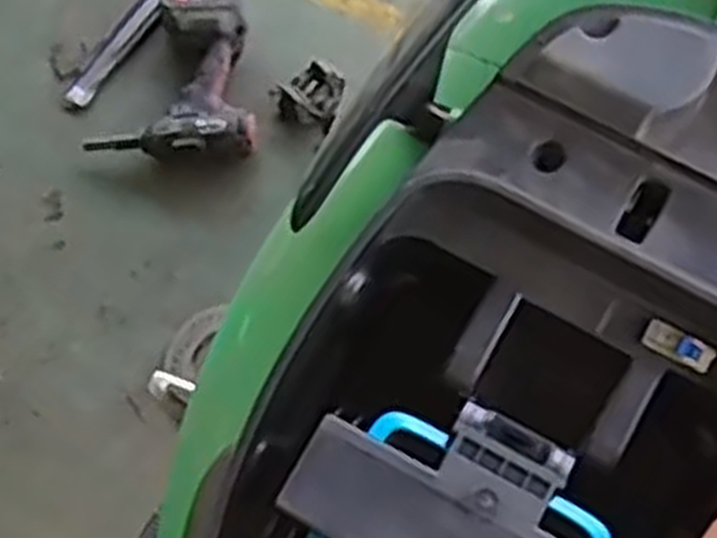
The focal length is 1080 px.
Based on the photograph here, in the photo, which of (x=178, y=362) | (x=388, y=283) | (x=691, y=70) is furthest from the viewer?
(x=178, y=362)

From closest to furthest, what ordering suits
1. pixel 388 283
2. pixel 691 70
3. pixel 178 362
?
pixel 691 70, pixel 388 283, pixel 178 362

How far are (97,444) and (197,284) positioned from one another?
0.850ft

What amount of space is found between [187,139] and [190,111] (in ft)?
0.131

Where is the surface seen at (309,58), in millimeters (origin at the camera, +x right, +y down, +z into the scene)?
(-71, -303, 1577)

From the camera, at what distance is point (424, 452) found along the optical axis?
69.4 cm

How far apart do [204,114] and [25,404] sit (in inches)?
18.42

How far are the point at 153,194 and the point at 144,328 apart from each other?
0.195 m

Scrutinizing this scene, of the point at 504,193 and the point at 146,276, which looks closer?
the point at 504,193

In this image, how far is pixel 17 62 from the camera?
1.654m

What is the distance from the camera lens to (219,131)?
150.6 cm

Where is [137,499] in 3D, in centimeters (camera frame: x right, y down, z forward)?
(-29.2, 30.3, 140.7)

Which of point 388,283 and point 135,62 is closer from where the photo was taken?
point 388,283

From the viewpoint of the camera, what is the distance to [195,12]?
1.572 m

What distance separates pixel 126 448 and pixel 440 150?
34.37 inches

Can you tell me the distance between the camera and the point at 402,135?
72.7 cm

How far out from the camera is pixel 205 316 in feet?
4.922

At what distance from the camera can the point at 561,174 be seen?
0.706 metres

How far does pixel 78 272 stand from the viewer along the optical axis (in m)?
1.515

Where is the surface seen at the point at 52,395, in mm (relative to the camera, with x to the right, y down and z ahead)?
(-417, 172, 1463)

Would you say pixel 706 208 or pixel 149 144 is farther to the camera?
pixel 149 144

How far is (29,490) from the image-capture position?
4.634ft

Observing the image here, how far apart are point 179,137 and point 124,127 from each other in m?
0.088
